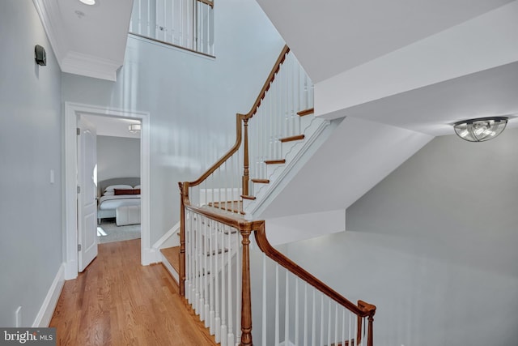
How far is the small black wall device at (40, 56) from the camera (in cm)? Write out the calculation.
Endpoints: (39, 44), (41, 66)
Actual span ~ 16.1 cm
Span in the image = sqrt((41 - 39)**2 + (66 - 44)**2) = 22 px
Focal length ~ 240 px
Distance from the camera = focal length * actual span / span in the image = 240 * 16.1 / 22 = 175.6 cm
